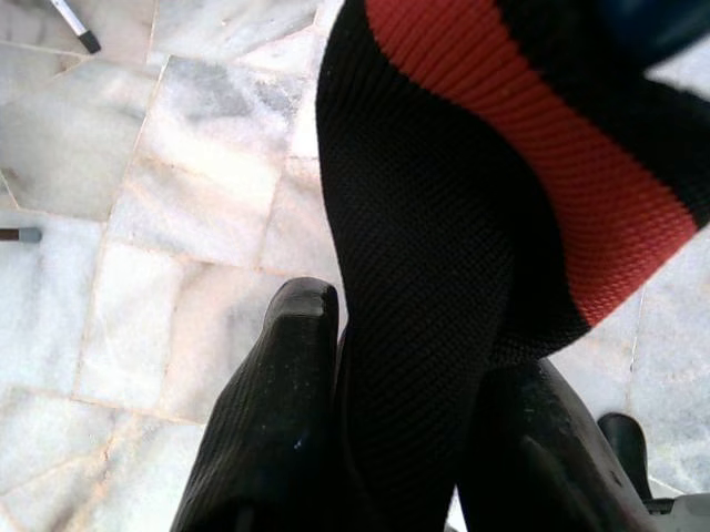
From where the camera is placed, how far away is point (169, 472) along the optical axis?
26.86 inches

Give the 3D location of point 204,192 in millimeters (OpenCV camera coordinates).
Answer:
(-260, -126, 760)

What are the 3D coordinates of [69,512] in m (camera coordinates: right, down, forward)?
(-0.436, 0.373, 0.676)

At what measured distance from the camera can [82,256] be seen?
76.2 cm

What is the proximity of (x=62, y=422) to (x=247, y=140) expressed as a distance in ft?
1.808

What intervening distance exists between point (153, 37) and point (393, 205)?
0.950 metres

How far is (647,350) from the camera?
676 mm

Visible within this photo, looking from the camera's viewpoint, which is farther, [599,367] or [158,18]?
[158,18]

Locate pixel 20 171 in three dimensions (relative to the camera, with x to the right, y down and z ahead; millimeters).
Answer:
(-605, -171, 798)

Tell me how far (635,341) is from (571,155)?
2.441 feet

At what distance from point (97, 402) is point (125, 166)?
0.400 metres

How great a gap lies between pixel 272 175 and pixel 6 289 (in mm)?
499

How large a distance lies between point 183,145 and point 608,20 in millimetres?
822

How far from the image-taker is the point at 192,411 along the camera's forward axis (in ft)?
2.306

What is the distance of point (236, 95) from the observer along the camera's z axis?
2.576 ft

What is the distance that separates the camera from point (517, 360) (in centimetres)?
6.4

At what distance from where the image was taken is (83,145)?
0.796 meters

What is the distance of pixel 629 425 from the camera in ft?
2.073

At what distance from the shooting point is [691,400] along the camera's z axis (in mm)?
661
